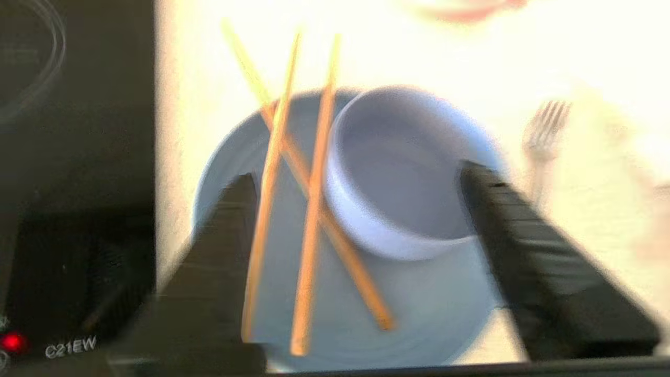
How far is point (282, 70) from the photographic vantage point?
0.273 m

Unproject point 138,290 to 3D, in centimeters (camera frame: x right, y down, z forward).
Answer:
(-10.7, 5.3, 18.5)

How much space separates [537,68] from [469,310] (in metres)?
0.246

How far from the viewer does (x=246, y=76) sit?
262 millimetres

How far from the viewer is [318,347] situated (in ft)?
0.606

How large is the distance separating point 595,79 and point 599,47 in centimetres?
4.7

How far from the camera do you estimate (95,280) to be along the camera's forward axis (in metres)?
0.183

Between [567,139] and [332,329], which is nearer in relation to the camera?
[332,329]

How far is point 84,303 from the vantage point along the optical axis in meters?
0.177

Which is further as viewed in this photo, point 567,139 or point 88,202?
point 567,139

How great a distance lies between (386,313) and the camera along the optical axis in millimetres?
198

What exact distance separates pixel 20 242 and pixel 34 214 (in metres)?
0.017

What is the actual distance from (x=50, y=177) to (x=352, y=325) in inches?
7.89

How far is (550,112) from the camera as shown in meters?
0.293

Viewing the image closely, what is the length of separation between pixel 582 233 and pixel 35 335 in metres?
0.339

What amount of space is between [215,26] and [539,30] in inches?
12.28

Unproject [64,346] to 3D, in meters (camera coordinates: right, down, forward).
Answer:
(-0.134, 0.076, 0.168)

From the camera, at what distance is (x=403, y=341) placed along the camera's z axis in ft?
0.627

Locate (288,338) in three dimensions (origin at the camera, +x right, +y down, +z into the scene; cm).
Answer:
(-2.5, 7.8, 18.4)

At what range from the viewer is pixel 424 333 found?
7.63 inches

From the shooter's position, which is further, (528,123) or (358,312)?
(528,123)
